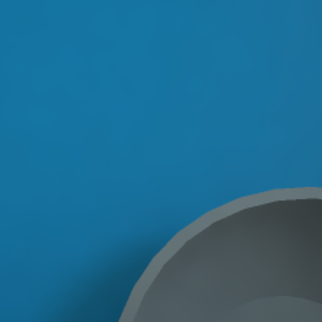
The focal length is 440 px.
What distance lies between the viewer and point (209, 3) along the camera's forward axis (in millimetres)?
187

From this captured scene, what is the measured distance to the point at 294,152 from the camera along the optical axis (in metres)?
0.168

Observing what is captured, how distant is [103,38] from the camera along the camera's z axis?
0.585 feet

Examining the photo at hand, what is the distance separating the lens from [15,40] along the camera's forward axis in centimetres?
17.6

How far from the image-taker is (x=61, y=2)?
183 mm

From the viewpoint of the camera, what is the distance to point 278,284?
0.480 feet

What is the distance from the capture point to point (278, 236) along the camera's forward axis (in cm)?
13.9

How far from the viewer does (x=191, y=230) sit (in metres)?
0.119

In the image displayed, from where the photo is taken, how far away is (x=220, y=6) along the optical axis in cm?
18.7
